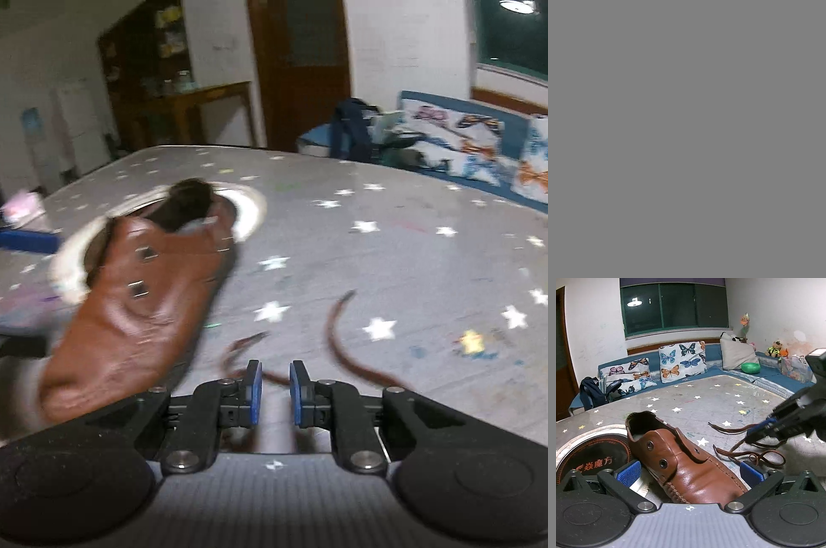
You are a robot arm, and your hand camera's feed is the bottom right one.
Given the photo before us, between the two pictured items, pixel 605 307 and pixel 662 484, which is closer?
pixel 662 484

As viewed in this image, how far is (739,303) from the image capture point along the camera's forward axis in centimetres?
222.8

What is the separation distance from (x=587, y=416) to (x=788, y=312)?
2.458 meters

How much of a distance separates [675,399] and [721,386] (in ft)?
0.643

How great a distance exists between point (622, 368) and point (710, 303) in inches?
84.17

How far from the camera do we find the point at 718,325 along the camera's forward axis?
270.4 cm

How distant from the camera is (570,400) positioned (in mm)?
1810

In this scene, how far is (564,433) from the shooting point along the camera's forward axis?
0.388 m

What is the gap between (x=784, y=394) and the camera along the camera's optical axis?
1278 millimetres

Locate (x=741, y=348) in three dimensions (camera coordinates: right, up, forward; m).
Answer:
(0.742, 0.979, 2.090)

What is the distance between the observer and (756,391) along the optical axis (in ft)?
1.755

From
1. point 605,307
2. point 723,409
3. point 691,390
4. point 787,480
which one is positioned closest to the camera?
point 787,480

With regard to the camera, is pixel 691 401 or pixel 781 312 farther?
pixel 781 312

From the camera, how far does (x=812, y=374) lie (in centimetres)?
145.9

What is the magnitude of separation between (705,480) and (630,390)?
1.569 m

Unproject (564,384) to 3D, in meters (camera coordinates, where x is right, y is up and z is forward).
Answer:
(-1.859, 0.466, 1.691)

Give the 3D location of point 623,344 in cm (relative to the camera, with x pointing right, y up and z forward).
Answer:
(-86.2, 89.7, 172.9)

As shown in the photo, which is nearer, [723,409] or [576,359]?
[723,409]

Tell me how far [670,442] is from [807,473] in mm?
155

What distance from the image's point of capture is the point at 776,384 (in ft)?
4.792

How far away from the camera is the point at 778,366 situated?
1826 mm

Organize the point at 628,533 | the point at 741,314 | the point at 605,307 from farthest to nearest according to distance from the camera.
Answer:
the point at 741,314
the point at 605,307
the point at 628,533

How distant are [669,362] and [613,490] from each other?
1870 mm
